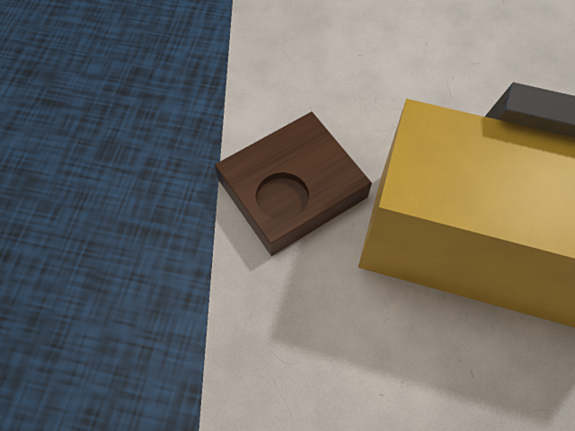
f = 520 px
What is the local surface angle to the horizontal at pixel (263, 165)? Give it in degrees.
0 deg
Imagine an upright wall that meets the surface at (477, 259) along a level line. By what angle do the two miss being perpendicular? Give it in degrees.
90 deg
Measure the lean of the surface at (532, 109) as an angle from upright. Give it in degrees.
72 deg
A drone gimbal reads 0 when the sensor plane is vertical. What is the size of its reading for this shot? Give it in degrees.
64 deg
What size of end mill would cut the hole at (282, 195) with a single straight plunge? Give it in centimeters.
2.7 cm
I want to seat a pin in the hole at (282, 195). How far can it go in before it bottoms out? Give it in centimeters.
0.6 cm
